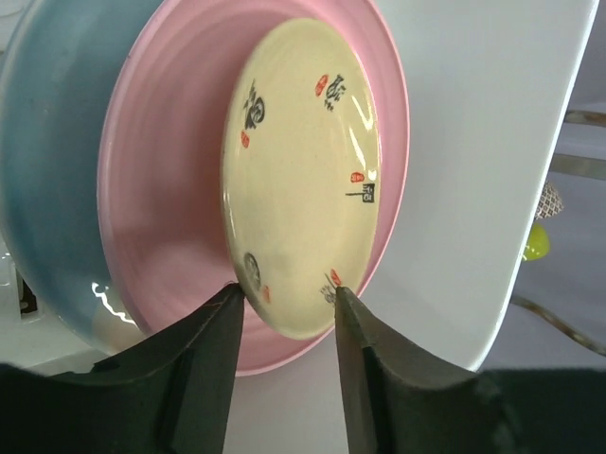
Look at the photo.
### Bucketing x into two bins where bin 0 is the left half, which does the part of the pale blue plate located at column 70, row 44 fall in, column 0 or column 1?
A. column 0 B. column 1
A

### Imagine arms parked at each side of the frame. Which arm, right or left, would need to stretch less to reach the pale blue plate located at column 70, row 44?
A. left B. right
A

